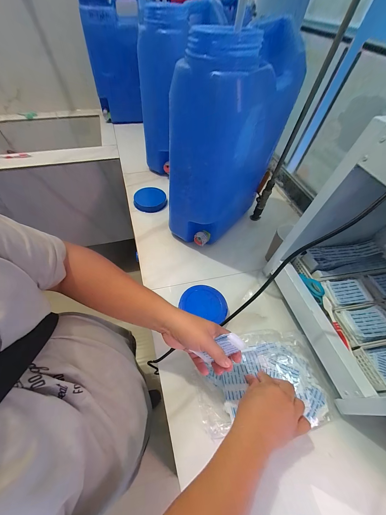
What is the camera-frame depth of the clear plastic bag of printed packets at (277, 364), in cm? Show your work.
Edge pixels: (199, 395), (331, 396)
Real size parallel to the image plane ≈ 28.0 cm
Size in the image = sqrt((331 - 199)^2 + (396 - 395)^2) = 132 px
Focal length ≈ 200 px
Depth = focal length * real size / size in the image = 200 * 28.0 / 132 = 42.4 cm
